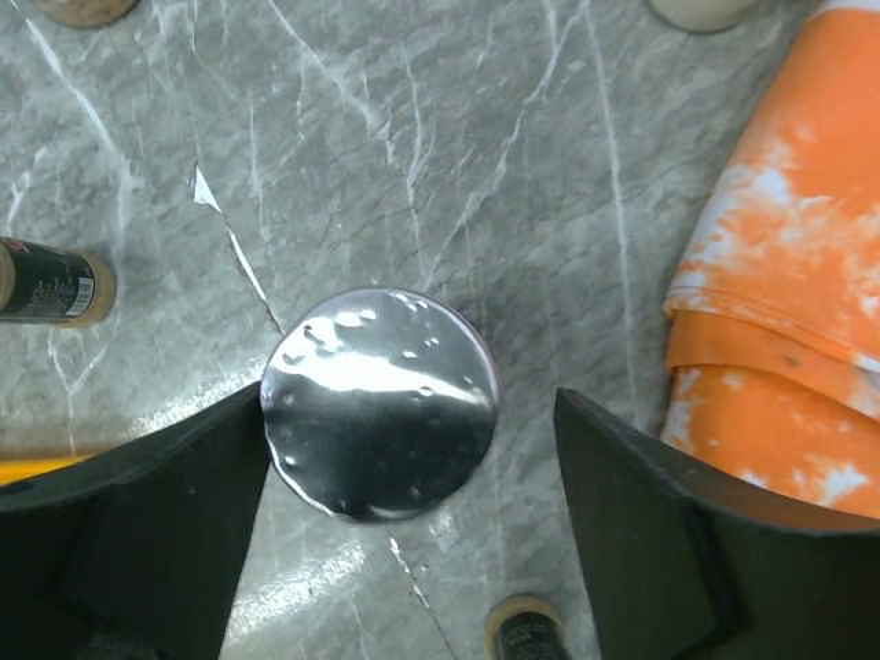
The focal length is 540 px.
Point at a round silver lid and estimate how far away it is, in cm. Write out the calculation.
Pixel: (380, 388)
Edges: (261, 404), (497, 404)
Size in pixels = 497 - 261 = 236 px
Real size ≈ 5.4 cm
Distance from the camera = focal length × real size / size in pixels = 540 × 5.4 / 236 = 12.4 cm
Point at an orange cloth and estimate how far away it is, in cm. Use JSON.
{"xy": [774, 296], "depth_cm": 23.6}
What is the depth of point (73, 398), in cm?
27.2
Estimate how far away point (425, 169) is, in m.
0.28
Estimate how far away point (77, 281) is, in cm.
24.5
